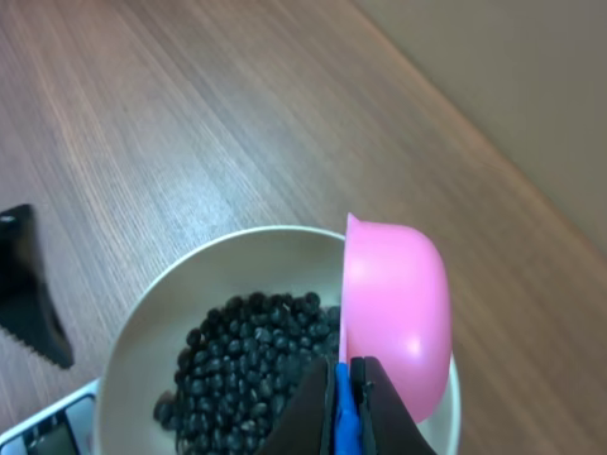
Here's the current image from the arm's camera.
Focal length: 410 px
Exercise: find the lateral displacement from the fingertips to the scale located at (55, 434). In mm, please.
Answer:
left 171 millimeters
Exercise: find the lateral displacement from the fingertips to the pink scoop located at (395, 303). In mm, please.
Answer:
right 14 millimeters
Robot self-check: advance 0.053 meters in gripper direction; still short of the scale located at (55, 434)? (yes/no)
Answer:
yes
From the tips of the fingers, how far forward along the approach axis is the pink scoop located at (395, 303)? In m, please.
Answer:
0.027 meters
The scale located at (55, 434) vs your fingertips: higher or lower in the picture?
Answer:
lower
